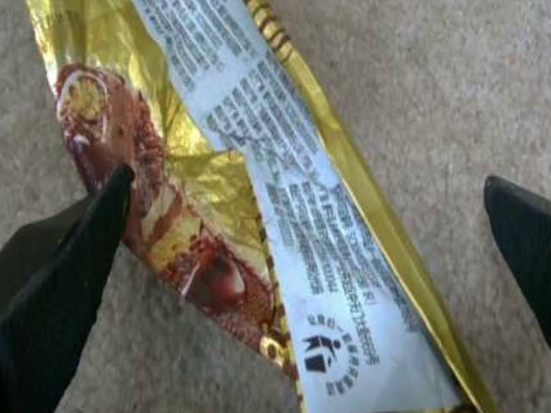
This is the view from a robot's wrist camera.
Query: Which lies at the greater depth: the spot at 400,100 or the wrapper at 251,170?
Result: Of the spot at 400,100 and the wrapper at 251,170, the camera is farther from the spot at 400,100.
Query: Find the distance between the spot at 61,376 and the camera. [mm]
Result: Relative to the camera, the spot at 61,376 sits at a depth of 89 mm.
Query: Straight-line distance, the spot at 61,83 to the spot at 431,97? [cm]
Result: A string stretched from the spot at 61,83 to the spot at 431,97 would measure 12 cm.
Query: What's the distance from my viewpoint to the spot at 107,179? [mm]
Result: Relative to the camera, the spot at 107,179 sits at a depth of 121 mm.
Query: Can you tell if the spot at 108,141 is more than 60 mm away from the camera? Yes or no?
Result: yes
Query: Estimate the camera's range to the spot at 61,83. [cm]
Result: Looking through the camera, the spot at 61,83 is about 12 cm away.
